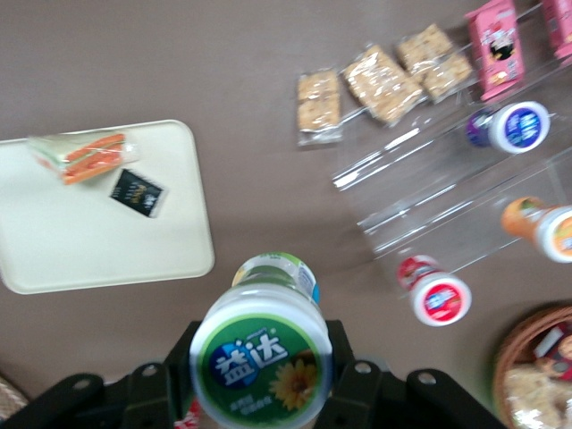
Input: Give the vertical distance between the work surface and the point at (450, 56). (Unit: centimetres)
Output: Roughly 3.9 cm
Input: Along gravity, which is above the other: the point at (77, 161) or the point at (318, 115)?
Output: The point at (77, 161)
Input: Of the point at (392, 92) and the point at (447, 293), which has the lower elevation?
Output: The point at (392, 92)
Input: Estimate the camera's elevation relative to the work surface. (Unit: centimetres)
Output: Roughly 56.7 cm
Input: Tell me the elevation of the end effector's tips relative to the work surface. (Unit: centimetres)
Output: Roughly 42.7 cm
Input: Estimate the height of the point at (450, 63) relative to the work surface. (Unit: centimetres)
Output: Roughly 4.9 cm
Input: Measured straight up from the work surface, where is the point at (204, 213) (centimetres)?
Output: Roughly 0.0 cm
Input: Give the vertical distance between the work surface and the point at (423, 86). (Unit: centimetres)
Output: Roughly 4.1 cm
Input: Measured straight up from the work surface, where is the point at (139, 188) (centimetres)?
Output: Roughly 3.1 cm
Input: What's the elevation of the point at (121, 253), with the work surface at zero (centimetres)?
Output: Roughly 0.0 cm
